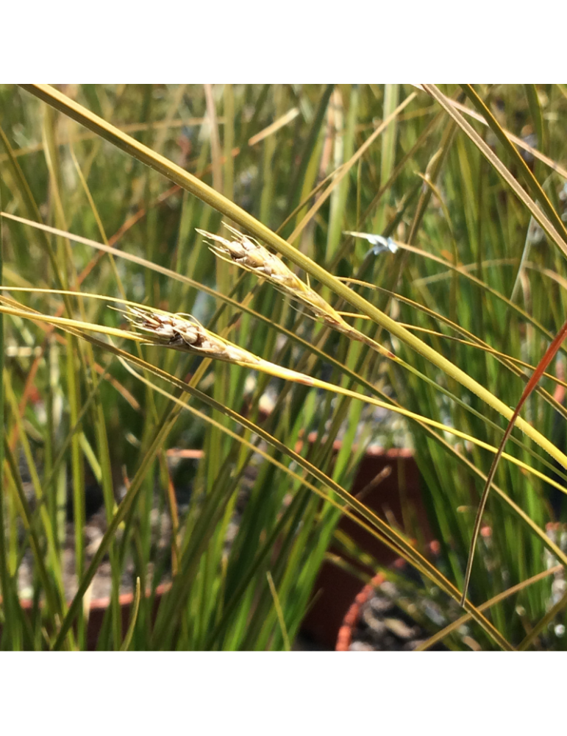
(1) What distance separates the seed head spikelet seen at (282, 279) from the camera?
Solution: About 14.5 centimetres.
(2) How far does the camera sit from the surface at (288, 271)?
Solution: About 14.6 centimetres.
